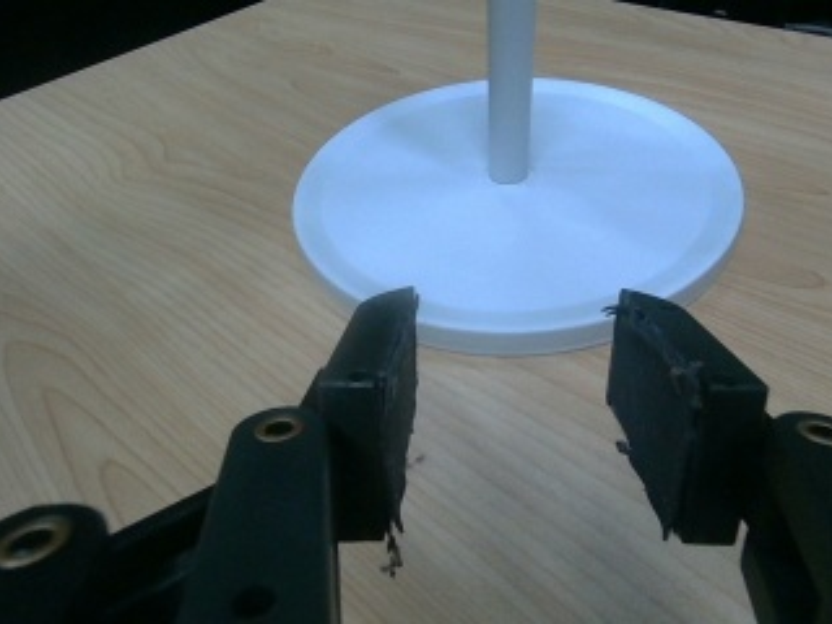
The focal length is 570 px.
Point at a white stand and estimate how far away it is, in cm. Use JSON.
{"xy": [518, 248], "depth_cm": 23.7}
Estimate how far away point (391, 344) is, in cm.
8.4
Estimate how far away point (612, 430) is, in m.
0.184
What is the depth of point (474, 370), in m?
0.206
